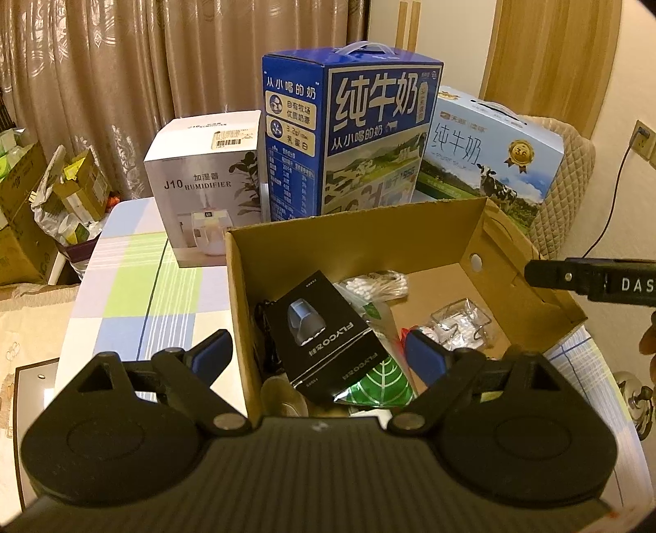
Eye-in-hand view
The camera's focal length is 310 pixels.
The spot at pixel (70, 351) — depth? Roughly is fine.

30 cm

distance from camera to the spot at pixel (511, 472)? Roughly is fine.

4 cm

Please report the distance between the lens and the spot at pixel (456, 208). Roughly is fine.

36 cm

